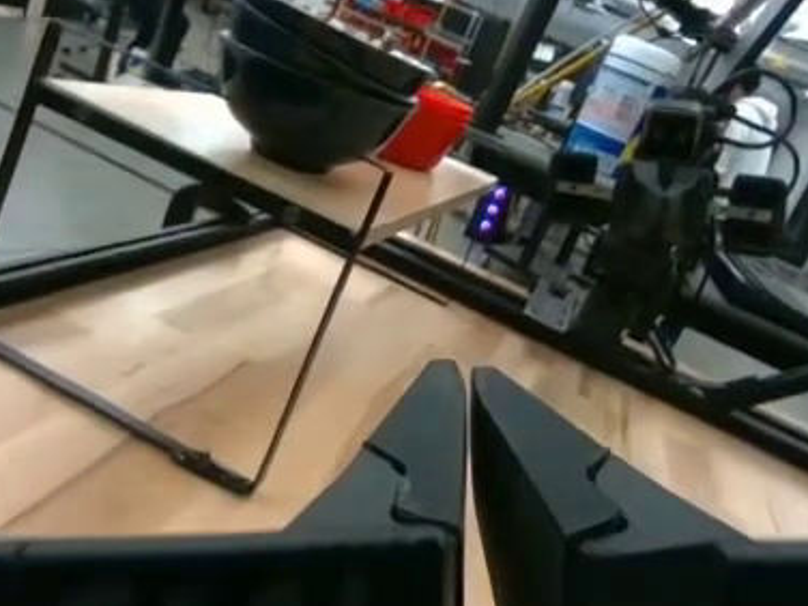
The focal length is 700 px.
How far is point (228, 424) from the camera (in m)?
0.506
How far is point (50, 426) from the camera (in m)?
0.425
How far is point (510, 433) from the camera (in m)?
0.081
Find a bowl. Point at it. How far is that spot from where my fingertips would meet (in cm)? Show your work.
Where the fingertips would meet: pixel (474, 395), depth ≈ 11.0 cm
Bowl: pixel (314, 123), depth ≈ 43.3 cm
Ahead = object depth − fingertip depth = 43.3 − 11.0 = 32.3 cm
Right of the fingertips ≈ -6.9 cm
Down from the fingertips ≈ -11.2 cm
Straight-line distance = √(ahead² + right² + down²) = √(32.3² + (-6.9)² + (-11.2)²) = 34.9 cm
